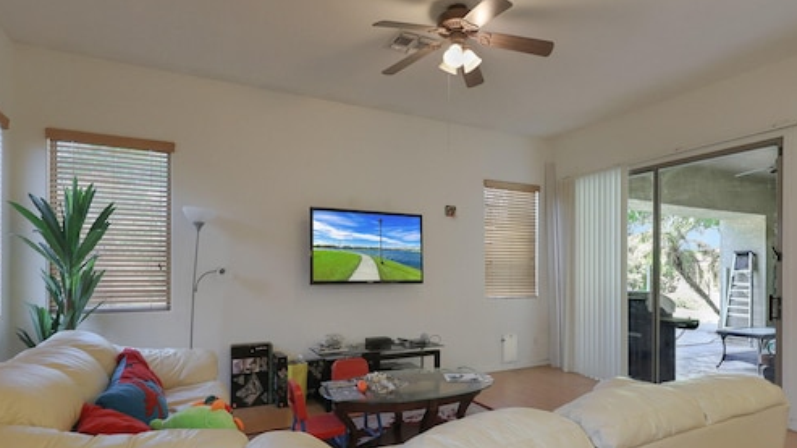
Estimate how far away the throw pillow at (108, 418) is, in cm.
187.3
